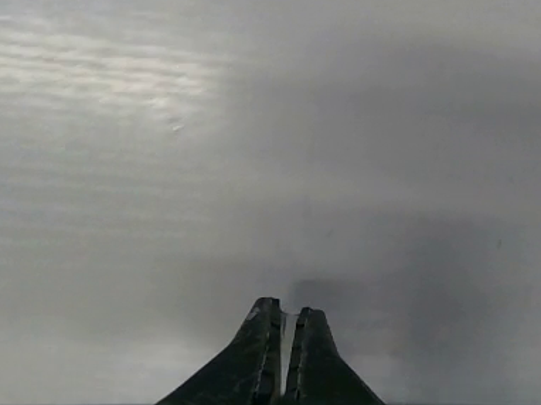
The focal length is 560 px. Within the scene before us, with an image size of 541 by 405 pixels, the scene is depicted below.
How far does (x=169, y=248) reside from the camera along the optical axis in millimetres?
162

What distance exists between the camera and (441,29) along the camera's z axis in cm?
15.2

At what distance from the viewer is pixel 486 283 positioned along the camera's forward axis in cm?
16.3

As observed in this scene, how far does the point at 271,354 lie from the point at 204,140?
72 mm

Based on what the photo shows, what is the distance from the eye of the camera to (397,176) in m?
0.158

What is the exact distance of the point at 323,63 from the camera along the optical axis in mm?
154

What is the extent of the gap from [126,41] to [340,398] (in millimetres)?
113

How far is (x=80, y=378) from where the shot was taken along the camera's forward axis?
0.552 feet

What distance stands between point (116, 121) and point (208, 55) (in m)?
0.031

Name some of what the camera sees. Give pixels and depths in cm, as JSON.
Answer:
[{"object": "table", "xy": [286, 81], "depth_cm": 15.5}]

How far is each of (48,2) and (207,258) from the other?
78 millimetres

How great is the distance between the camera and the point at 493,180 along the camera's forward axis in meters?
0.158

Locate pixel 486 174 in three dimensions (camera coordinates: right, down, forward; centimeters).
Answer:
(6.2, -0.8, 15.8)

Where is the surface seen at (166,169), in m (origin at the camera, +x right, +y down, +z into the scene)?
(-0.029, -0.009, 0.158)

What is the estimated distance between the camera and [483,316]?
16.4 centimetres
